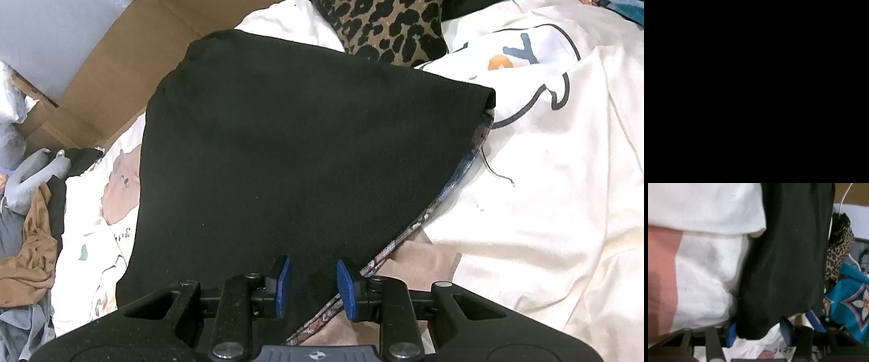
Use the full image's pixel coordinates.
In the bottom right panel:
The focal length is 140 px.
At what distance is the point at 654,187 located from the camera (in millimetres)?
57

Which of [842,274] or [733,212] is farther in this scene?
[842,274]

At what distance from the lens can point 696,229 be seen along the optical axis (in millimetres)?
90

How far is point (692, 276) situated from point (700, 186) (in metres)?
0.067

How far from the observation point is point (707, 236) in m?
0.101

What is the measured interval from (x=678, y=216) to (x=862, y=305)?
2.147ft

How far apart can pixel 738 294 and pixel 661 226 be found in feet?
0.315

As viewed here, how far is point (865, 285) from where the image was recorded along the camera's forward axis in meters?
0.513

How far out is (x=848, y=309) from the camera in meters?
0.506

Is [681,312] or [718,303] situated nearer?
[681,312]

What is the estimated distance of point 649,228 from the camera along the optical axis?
6.5 cm

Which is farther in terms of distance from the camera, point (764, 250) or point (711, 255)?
point (764, 250)

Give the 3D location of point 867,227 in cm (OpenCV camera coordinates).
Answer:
(54.5, -24.0, 53.9)

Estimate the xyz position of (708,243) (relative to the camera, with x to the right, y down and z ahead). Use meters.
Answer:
(-0.037, -0.023, 0.102)

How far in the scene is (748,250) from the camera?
5.62 inches

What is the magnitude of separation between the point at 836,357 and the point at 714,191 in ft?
0.429

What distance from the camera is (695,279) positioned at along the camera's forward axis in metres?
0.101
